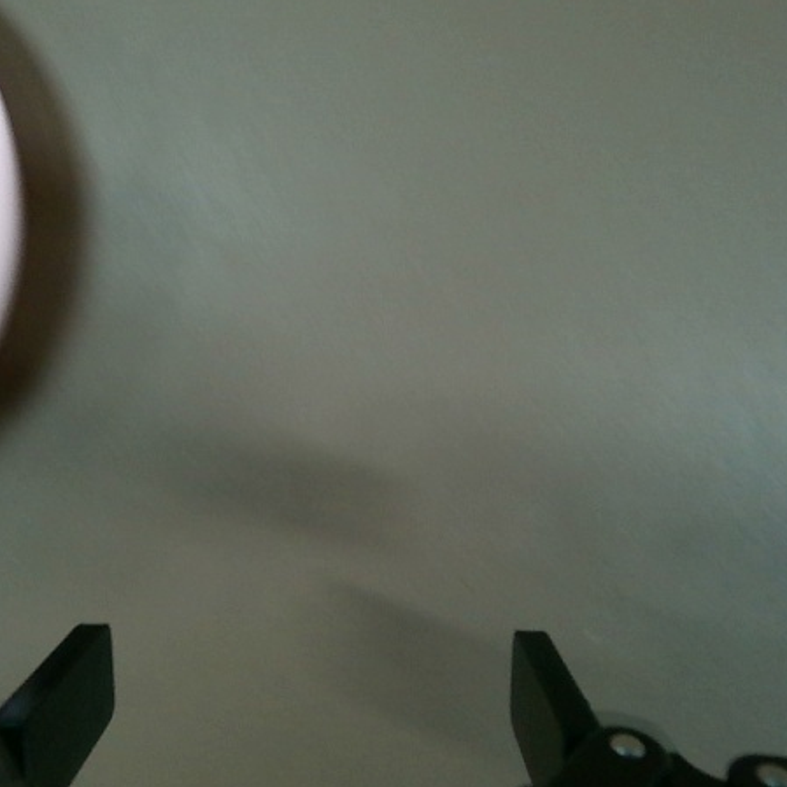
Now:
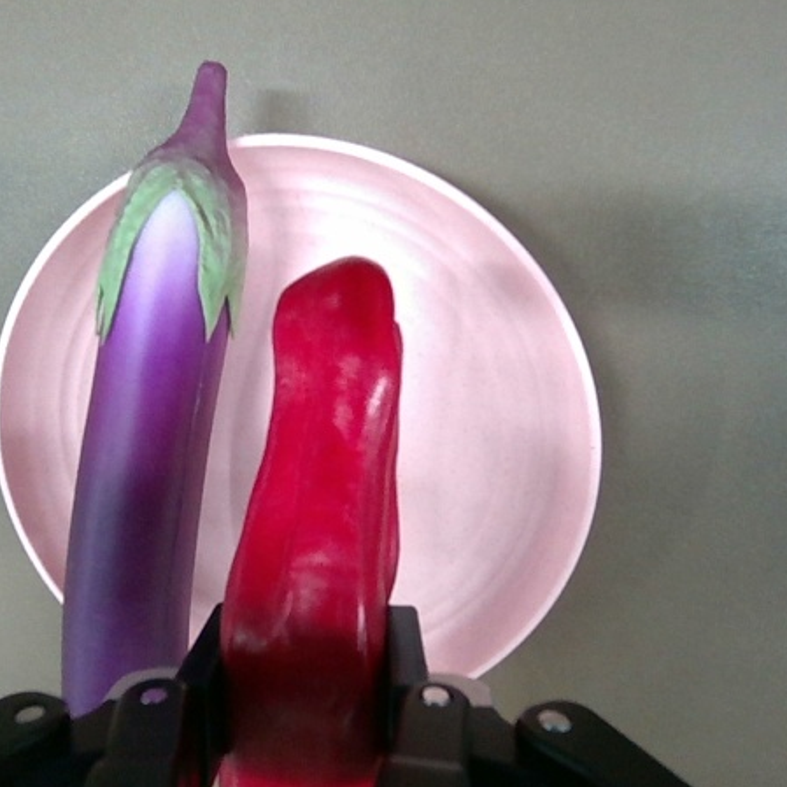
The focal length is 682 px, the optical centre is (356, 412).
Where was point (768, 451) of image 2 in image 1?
[215, 339]
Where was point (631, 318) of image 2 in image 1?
[116, 173]
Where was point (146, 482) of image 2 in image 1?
out of view
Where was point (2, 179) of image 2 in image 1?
out of view
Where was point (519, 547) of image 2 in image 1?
out of view
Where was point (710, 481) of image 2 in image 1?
[160, 355]
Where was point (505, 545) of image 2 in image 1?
out of view
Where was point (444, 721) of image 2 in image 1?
on the gripper
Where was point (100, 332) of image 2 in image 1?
out of view
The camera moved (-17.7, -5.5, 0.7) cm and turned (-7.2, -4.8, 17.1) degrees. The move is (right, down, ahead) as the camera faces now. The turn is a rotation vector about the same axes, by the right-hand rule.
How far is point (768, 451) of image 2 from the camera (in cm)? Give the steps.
Match in image 1: (215, 339)
Lens distortion: small
Without the rotation = (215, 339) rotated by (7.2, 4.8, -17.1) degrees = (243, 291)
Parallax in x = 243 − 768 = -525 px
Pixels from centre = 243 − 356 = -113 px
Depth = (focal length × move right − pixels from centre × move ahead) ÷ parallax = (682 × (-17.7) − (-113) × 0.7) ÷ (-525) = (-12071.4 − (-79.1)) ÷ (-525) = -11992.3 ÷ (-525) = 22.8 cm
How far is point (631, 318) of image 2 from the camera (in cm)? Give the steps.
Match in image 1: (116, 173)
Lens distortion: small
Without the rotation = (116, 173) rotated by (7.2, 4.8, -17.1) degrees = (96, 158)
Parallax in x = 96 − 631 = -535 px
Pixels from centre = 96 − 356 = -260 px
Depth = (focal length × move right − pixels from centre × move ahead) ÷ parallax = (682 × (-17.7) − (-260) × 0.7) ÷ (-535) = (-12071.4 − (-182)) ÷ (-535) = -11889.4 ÷ (-535) = 22.2 cm
